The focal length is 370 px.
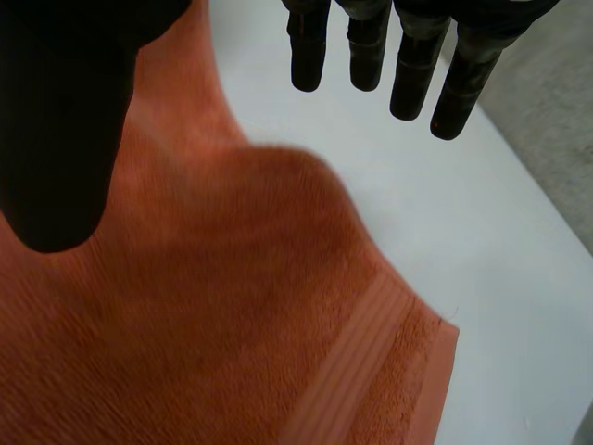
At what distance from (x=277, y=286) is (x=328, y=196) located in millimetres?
85

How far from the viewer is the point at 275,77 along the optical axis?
0.308 meters

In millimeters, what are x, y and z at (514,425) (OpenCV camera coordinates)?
(150, 140, 245)

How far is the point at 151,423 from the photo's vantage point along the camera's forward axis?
5.67 inches

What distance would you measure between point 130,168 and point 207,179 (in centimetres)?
4.3

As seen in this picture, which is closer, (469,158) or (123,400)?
(123,400)

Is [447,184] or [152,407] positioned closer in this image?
[152,407]

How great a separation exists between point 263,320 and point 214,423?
5.3cm

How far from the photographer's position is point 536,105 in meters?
0.530

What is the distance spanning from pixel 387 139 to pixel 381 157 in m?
0.034

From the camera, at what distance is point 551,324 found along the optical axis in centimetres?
34.2

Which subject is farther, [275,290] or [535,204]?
[535,204]

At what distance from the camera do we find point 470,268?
12.47 inches

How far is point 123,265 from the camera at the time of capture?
0.560ft

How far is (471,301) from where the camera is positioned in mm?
292

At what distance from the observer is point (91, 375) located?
143 millimetres

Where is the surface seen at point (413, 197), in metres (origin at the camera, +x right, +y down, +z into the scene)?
(0.108, -0.019, 0.327)

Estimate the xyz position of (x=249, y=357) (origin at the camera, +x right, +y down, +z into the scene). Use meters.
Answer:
(-0.021, 0.067, 0.177)

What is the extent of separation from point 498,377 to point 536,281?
0.160m

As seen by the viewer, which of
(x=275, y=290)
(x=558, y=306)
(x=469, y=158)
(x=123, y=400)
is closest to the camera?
(x=123, y=400)

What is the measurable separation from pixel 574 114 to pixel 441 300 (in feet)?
1.351

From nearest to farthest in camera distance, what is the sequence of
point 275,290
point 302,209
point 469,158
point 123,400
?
point 123,400 < point 275,290 < point 302,209 < point 469,158

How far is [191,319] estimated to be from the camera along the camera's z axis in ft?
0.567
